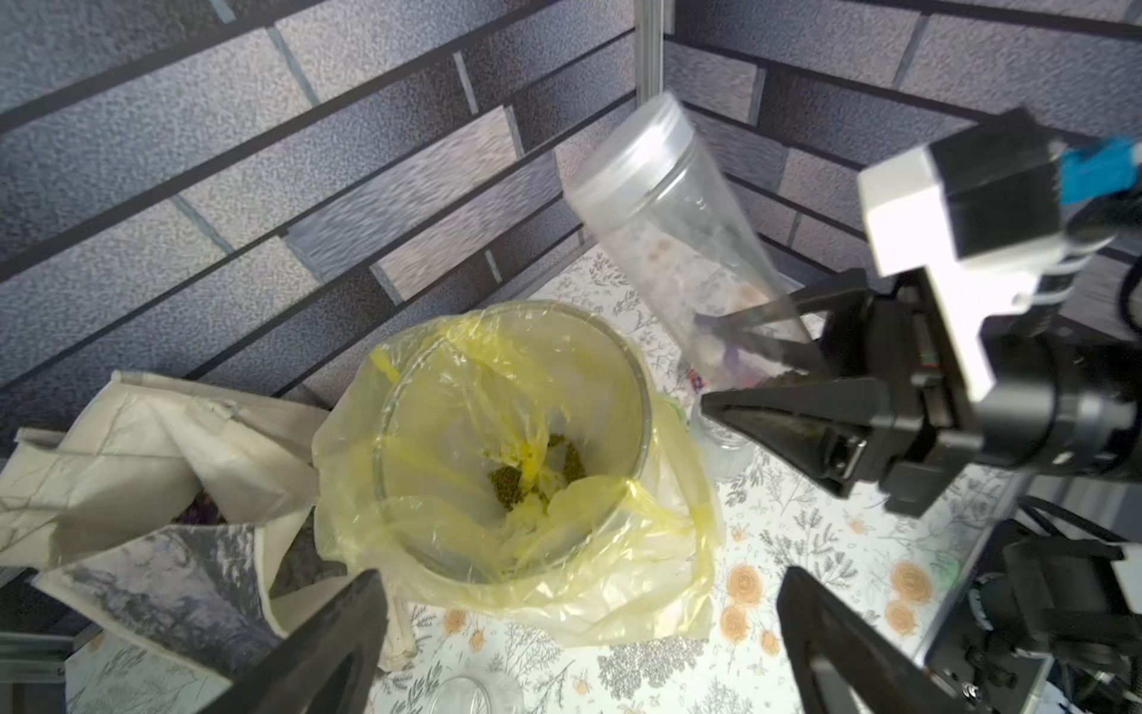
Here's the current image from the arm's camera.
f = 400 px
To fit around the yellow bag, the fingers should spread 11.3in.
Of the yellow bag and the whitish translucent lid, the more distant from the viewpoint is the yellow bag.
